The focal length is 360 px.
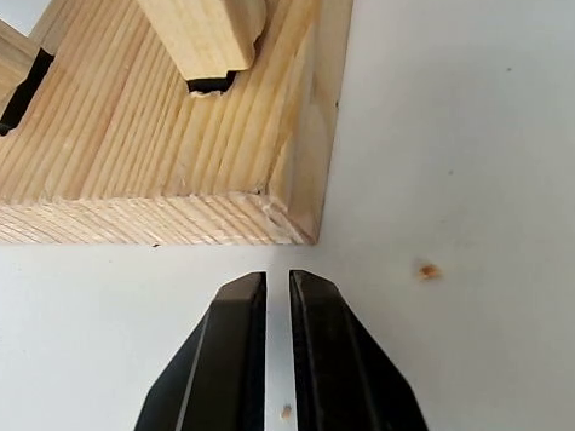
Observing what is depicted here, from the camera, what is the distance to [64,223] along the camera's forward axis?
0.126 metres

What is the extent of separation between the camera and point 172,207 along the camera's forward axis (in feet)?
0.337

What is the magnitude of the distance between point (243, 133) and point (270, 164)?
14mm

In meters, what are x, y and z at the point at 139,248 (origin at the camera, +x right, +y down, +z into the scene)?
(-0.053, 0.012, 0.128)

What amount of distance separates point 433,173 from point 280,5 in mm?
70

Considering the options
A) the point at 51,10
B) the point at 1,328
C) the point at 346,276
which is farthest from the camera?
the point at 51,10

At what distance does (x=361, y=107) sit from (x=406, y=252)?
55 mm

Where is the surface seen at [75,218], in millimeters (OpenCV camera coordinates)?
(-72, 1, 122)

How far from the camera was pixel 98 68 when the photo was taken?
0.143m

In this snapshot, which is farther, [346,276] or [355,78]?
[355,78]

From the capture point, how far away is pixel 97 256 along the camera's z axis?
13.3 cm

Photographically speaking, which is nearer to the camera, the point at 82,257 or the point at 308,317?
the point at 308,317

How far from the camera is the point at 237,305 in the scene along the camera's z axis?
0.238ft

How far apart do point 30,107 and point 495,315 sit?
0.581 feet

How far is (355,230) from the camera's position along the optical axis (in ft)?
0.353

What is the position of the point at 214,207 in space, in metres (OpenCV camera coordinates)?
(-0.020, -0.002, 0.099)

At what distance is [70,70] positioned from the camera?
0.151 m

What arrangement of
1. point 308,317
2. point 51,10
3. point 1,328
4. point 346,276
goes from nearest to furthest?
point 308,317 < point 346,276 < point 1,328 < point 51,10

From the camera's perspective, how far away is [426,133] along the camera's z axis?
117 millimetres

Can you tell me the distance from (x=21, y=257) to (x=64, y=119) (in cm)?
6.1

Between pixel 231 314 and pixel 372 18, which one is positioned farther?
pixel 372 18

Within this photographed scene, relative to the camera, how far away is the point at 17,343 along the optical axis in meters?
0.124
